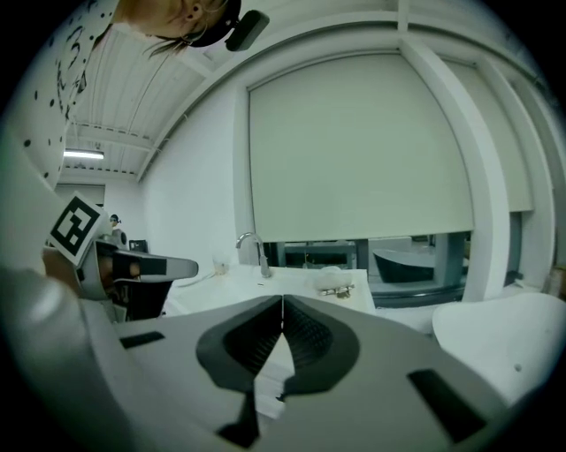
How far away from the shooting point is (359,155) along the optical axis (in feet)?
2.17

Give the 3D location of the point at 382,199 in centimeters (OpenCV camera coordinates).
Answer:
(52.7, -14.6, 62.6)

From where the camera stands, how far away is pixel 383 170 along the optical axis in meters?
0.61

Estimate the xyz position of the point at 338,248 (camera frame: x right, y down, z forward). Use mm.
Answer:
(511, 212, 1235)

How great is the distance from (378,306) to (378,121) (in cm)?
120.2

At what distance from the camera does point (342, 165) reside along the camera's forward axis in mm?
705

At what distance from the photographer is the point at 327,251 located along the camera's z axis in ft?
4.20

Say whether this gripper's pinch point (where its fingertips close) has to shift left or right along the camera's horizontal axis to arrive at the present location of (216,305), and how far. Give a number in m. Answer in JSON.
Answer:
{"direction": "left", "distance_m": 0.270}

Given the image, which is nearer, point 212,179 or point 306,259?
point 212,179

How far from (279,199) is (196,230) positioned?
2.611 feet

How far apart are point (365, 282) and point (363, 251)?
0.935 ft

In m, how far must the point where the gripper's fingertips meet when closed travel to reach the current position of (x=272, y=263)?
1.12

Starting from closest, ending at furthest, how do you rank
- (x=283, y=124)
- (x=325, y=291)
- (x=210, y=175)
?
(x=325, y=291) < (x=283, y=124) < (x=210, y=175)

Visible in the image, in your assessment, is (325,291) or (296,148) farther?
(296,148)

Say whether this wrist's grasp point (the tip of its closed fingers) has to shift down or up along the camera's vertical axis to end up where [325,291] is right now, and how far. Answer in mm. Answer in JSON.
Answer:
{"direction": "down", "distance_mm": 202}

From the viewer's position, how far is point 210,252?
98.1cm

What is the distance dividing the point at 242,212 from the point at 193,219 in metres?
0.57

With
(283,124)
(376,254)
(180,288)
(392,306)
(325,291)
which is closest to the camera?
(325,291)

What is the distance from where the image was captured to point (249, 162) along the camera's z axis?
99.1 cm

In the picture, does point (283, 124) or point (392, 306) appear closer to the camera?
point (392, 306)

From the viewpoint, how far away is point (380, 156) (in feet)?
2.00

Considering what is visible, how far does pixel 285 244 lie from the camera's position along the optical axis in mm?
1513

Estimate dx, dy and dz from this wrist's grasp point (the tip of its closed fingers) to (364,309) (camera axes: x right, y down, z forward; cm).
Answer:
(24.2, 19.3, 21.8)

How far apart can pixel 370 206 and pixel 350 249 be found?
641 millimetres

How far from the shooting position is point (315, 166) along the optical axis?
2.545 ft

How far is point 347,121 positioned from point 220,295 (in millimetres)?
1207

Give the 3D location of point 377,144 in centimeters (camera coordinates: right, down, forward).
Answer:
(52.9, -47.8, 60.9)
